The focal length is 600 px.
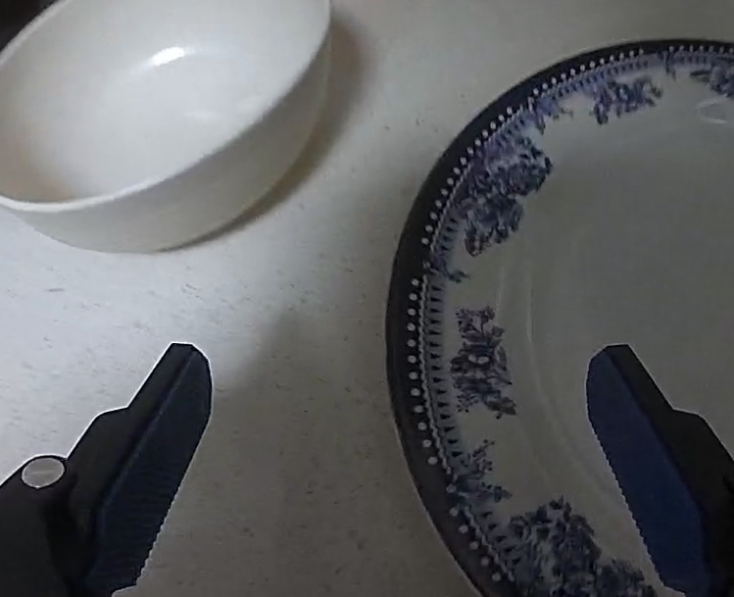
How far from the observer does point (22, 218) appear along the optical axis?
137 millimetres

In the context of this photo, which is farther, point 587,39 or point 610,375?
point 587,39

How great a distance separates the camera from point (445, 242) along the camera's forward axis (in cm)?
15.4

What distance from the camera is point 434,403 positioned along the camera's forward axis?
13.3 cm

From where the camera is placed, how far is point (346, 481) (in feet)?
0.458

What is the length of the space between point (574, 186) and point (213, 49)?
139 mm

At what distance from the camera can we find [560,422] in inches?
5.28

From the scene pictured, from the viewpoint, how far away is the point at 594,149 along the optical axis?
170 millimetres

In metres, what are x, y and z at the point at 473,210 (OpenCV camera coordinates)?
(0.029, -0.023, 0.158)

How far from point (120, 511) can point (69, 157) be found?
0.523 feet

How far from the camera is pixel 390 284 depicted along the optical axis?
15.0cm

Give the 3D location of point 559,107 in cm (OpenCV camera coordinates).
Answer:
(5.9, -5.8, 17.2)

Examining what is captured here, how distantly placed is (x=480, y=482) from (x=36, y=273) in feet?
0.518

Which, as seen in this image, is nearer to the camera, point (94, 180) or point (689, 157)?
point (689, 157)

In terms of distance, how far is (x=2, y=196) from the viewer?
13.4 centimetres

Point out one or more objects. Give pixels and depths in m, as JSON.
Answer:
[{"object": "large blue-patterned plate", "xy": [727, 272], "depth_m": 0.147}, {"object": "white bowl", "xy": [159, 96], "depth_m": 0.212}]

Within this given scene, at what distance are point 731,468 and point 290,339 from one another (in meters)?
0.115

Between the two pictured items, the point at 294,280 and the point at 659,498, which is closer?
the point at 659,498
